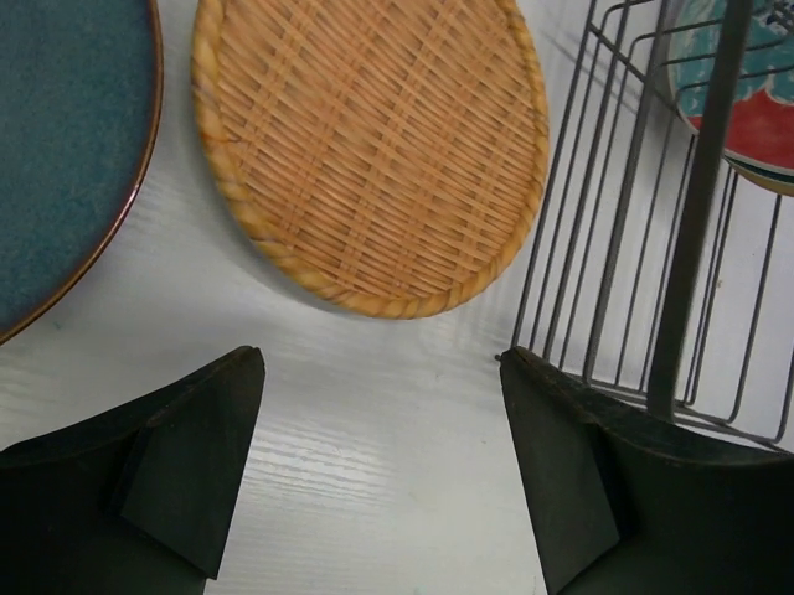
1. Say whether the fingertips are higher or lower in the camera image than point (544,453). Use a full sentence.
The fingertips are higher in the camera image.
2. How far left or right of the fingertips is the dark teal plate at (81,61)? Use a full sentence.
The lateral move that lines the hand up with the dark teal plate at (81,61) is 8.9cm to the left.
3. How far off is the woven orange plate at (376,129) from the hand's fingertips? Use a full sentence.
The separation between the fingertips and the woven orange plate at (376,129) measures 11.1cm.
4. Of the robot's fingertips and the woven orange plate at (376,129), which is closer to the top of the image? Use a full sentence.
The woven orange plate at (376,129) is closer to the top edge than the robot's fingertips.
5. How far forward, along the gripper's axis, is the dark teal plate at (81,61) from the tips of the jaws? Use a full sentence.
The approach depth from the fingertips to the dark teal plate at (81,61) is about 6.4cm.
